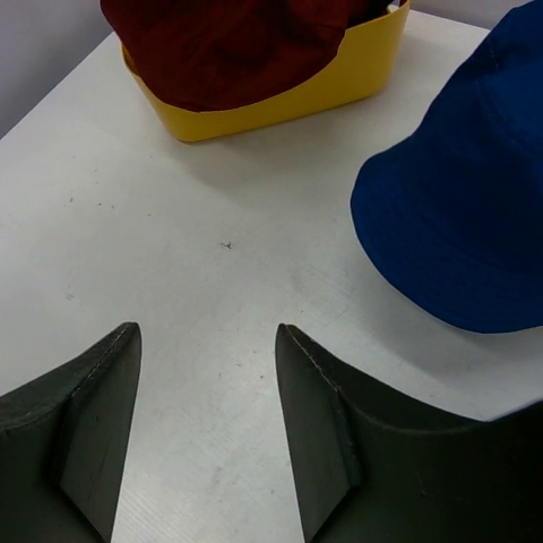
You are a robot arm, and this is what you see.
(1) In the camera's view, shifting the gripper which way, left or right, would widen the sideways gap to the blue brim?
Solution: left
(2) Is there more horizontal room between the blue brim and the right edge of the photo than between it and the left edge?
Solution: no
